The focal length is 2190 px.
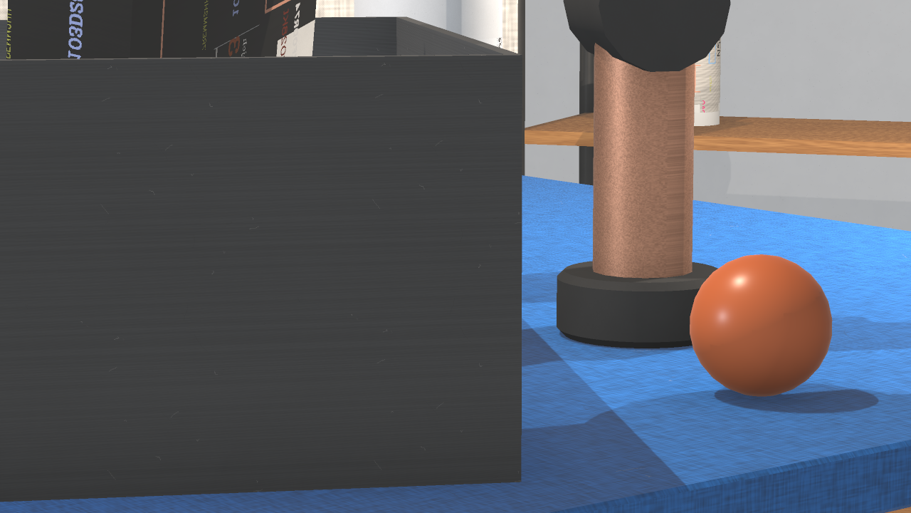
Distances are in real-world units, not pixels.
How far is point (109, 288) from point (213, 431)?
0.069 m

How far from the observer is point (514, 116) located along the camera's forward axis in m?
0.854

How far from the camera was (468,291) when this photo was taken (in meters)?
0.862

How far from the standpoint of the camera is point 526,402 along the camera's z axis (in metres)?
1.024

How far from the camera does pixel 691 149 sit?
117.1cm

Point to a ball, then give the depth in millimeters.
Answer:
(761, 325), 1000 millimeters

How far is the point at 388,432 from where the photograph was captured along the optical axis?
865 millimetres

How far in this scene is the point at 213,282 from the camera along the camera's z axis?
2.779ft

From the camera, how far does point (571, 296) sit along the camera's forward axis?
1168 mm

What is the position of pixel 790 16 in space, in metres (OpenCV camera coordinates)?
(0.661, -0.474, 4.326)

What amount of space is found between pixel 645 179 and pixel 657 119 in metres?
0.032

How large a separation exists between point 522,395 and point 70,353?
26.8 centimetres

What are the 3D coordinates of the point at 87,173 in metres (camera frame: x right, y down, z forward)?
(-0.140, -0.032, 0.834)

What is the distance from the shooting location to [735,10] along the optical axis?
4365mm

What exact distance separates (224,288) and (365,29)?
394 mm

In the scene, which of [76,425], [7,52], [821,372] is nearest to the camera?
[76,425]

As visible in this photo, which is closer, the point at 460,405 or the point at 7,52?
the point at 460,405

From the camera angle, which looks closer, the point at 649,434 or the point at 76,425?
the point at 76,425
